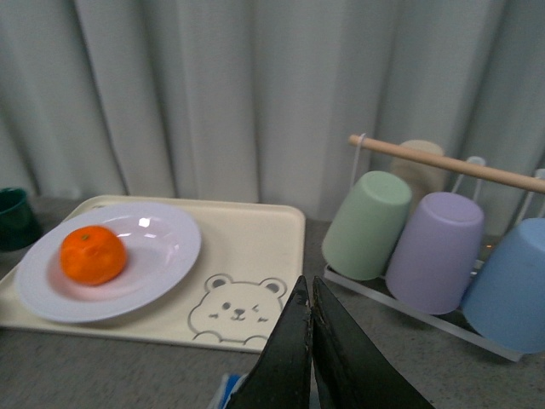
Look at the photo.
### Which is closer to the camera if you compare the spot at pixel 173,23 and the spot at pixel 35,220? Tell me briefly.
The spot at pixel 173,23 is nearer the lens.

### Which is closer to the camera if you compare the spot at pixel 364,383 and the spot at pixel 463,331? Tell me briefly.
The spot at pixel 364,383 is nearer the lens.

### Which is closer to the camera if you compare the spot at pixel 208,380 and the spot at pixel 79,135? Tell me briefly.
The spot at pixel 208,380 is nearer the lens.

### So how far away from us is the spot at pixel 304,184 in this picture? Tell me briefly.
21.0 inches, roughly.

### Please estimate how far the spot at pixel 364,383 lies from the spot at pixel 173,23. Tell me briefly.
The distance is about 18.9 inches.

